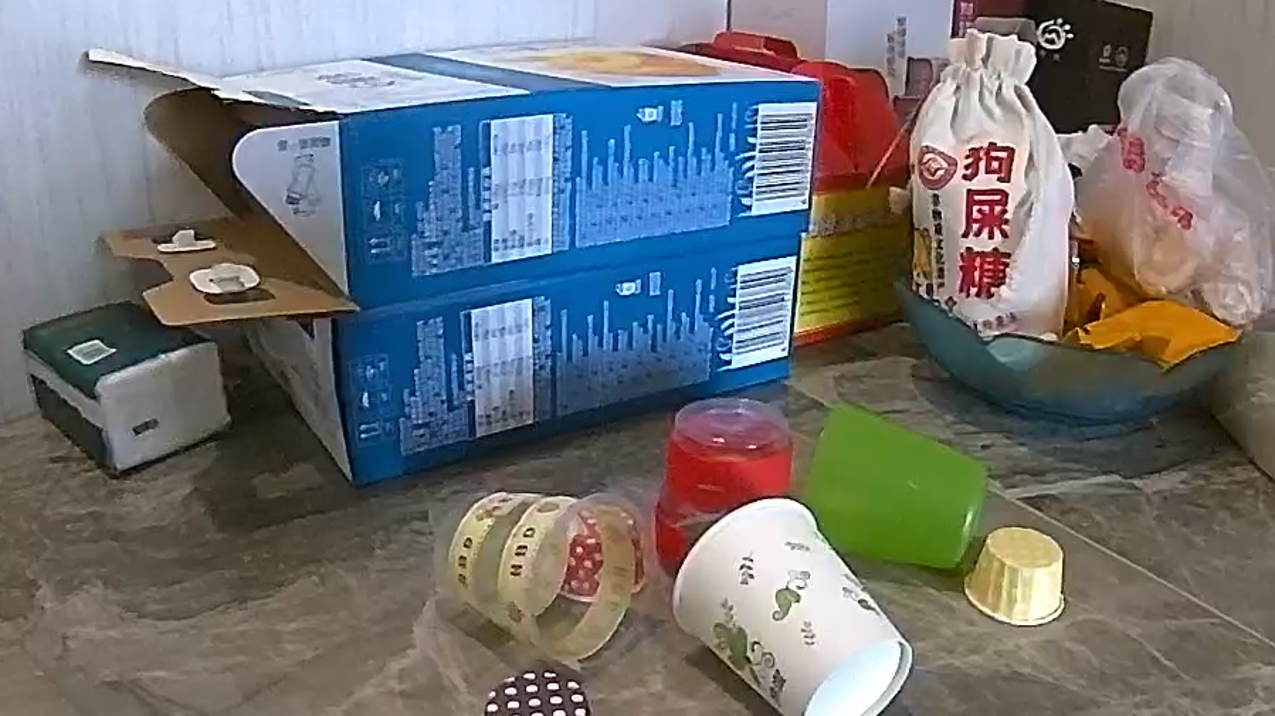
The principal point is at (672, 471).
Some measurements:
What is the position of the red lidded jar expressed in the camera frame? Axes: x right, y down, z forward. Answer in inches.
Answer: (1.1, -0.7, 17.8)
